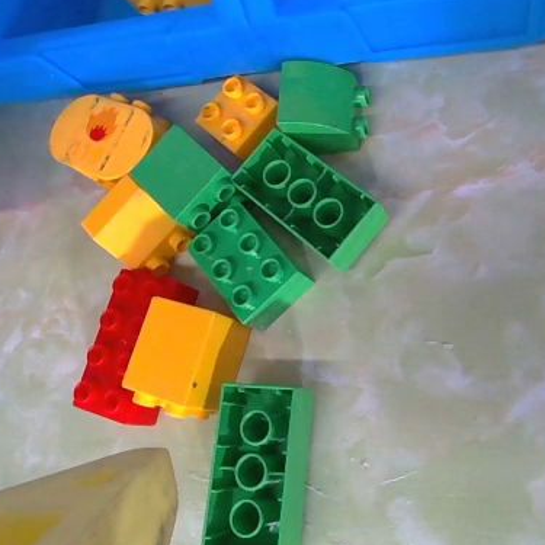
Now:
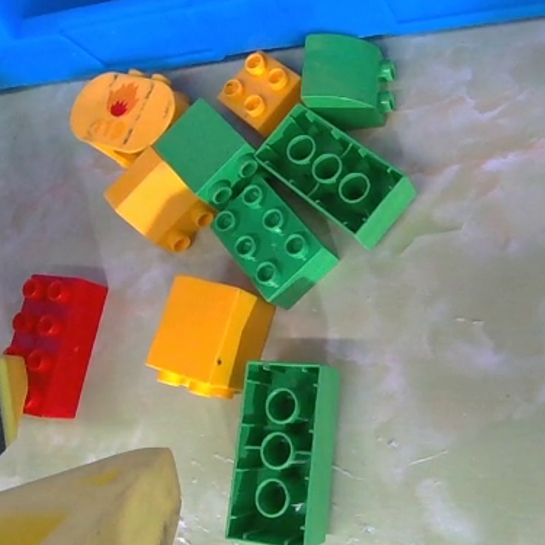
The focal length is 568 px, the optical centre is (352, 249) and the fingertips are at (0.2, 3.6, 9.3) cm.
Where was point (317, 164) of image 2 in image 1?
[292, 189]
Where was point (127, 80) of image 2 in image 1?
[107, 105]
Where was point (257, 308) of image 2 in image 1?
[233, 331]
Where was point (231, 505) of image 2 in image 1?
[206, 525]
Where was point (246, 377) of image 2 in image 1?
[221, 398]
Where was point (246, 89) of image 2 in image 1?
[223, 113]
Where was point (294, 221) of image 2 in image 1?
[269, 245]
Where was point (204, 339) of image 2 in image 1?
[179, 362]
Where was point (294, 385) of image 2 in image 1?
[268, 407]
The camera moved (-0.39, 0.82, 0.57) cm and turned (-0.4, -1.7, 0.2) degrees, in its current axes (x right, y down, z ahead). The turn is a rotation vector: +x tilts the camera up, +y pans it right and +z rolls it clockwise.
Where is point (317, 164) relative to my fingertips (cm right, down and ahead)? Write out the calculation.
Same point in image 1: (292, 189)
Lens distortion: small
Without the rotation = (292, 189) rotated by (0.4, 1.7, -0.2) degrees = (309, 185)
Shift in y = 185 − 164 = 21 px
Pixels from centre = 185 − 249 = -64 px
Depth = (focal length × move down − pixels from centre × move ahead) / shift = (568 × 0.82 − (-64) × 0.57) / 21 = (465.76 − (-36.48)) / 21 = 502.24 / 21 = 23.9 cm
Right of the camera = (x − centre x) × depth / focal length = (317 − 352) × 23.9 / 568 = -1.5 cm
Down from the camera = (y − centre y) × depth / focal length = (164 − 249) × 23.9 / 568 = -3.6 cm
Offset = (right, down, depth) − fingertips = (-1.5, -3.6, 23.9) − (0.2, 3.6, 9.3) = (-1.7, -7.2, 14.6) cm
Between the fingers? no
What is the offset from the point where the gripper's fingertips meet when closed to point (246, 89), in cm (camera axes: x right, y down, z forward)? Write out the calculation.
Same point in image 1: (223, 113)
Lens distortion: small
Without the rotation = (223, 113) rotated by (0.4, 1.7, -0.2) degrees = (240, 110)
Shift in y = 110 − 89 = 21 px
Pixels from centre = 110 − 249 = -139 px
Depth = (focal length × move down − pixels from centre × move ahead) / shift = (568 × 0.82 − (-139) × 0.57) / 21 = (465.76 − (-79.23)) / 21 = 544.99 / 21 = 26.0 cm
Right of the camera = (x − centre x) × depth / focal length = (246 − 352) × 26.0 / 568 = -4.9 cm
Down from the camera = (y − centre y) × depth / focal length = (89 − 249) × 26.0 / 568 = -7.3 cm
Offset = (right, down, depth) − fingertips = (-4.9, -7.3, 26.0) − (0.2, 3.6, 9.3) = (-5.1, -10.9, 16.7) cm
Between the fingers? no
